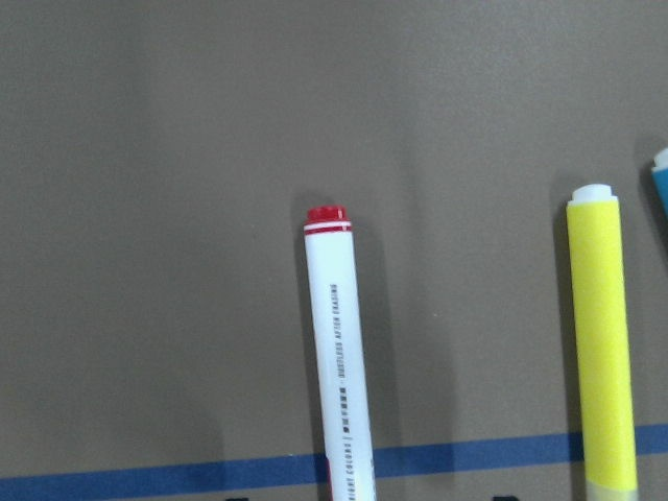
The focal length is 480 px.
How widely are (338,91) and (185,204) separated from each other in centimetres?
6.6

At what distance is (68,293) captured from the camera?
0.165 metres

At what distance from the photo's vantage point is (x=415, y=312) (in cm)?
16.8

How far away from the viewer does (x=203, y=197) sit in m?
0.166

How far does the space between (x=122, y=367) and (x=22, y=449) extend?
0.044m

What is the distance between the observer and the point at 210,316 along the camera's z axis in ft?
0.544

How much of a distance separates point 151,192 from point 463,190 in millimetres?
108

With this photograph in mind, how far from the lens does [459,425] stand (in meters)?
0.167

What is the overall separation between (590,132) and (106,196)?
16.9cm

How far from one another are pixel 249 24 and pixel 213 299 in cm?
9.6

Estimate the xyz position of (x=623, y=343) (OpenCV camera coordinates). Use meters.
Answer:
(0.094, 0.030, 0.156)

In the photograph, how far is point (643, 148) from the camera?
6.70 inches

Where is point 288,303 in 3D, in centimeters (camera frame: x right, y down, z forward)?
(-1.6, 1.7, 16.7)

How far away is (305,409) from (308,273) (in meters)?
0.047

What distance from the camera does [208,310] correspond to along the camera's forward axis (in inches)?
6.53

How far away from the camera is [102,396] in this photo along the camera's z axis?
16.4 centimetres

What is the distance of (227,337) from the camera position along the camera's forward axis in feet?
0.544

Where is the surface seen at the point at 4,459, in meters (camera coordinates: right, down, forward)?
(-0.112, 0.070, 0.163)
